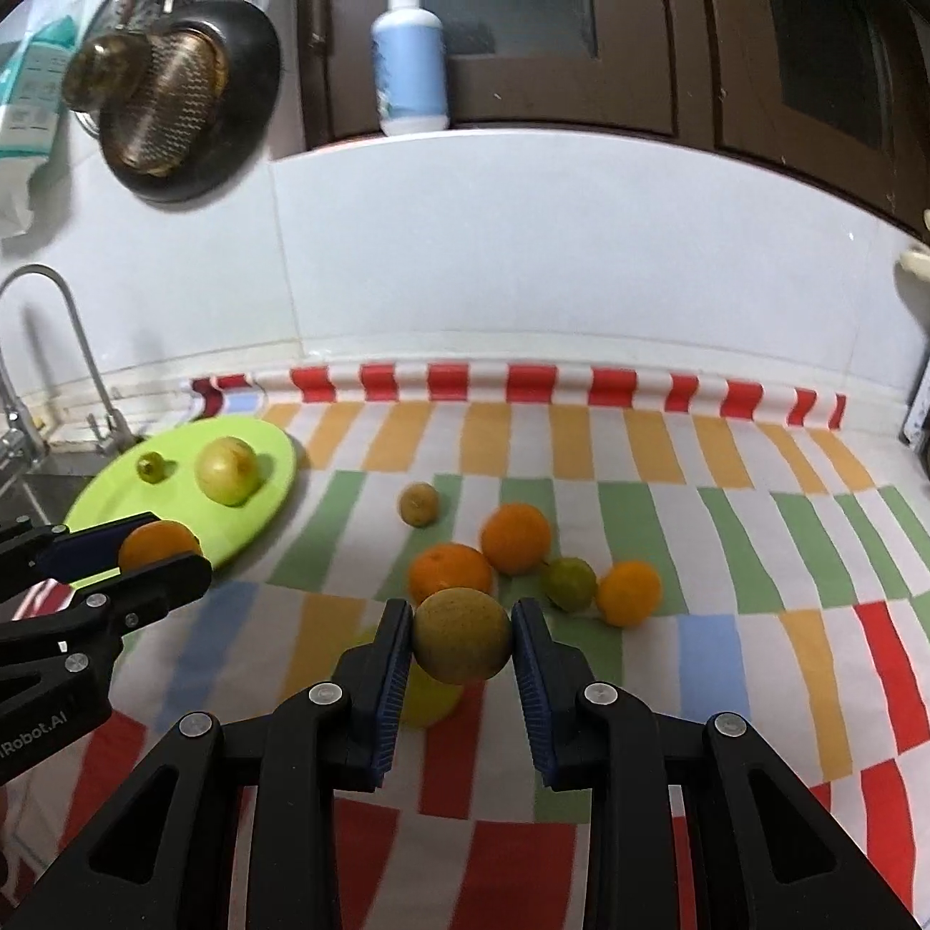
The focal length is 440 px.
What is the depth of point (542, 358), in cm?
37.7
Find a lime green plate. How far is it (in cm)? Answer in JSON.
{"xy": [115, 495], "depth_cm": 30.2}
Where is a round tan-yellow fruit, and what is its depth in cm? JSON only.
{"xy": [226, 469], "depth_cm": 27.3}
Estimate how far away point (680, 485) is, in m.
0.299
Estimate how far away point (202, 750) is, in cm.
5.6
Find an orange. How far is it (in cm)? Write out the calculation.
Location: (445, 566)
Opposite edges: (409, 577), (489, 565)
Apparent span = √((489 − 409)² + (577 − 565)²) = 81 px
Real span ≈ 4.0 cm
Distance from the camera = focal length × real span / apparent span = 440 × 4.0 / 81 = 21.7 cm
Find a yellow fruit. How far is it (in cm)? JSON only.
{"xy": [627, 599], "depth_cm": 20.2}
